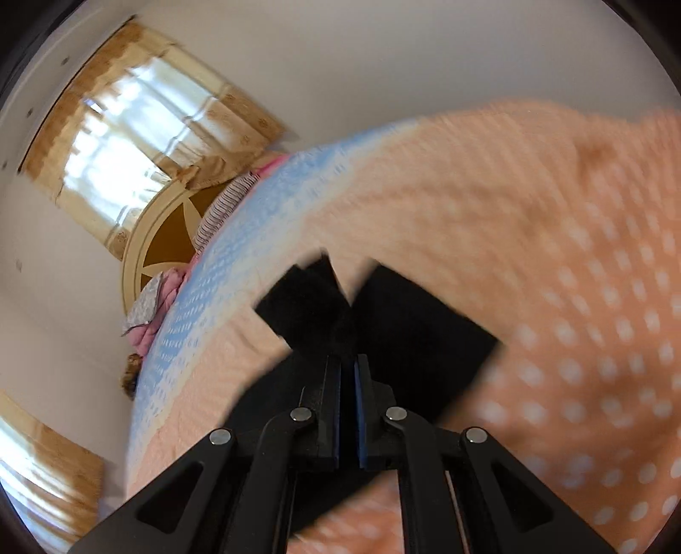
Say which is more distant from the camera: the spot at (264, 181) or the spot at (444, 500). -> the spot at (264, 181)
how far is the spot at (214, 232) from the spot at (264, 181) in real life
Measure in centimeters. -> 48.0cm
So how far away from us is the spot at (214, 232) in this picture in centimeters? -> 141.3cm
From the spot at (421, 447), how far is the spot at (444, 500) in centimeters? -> 2.0cm
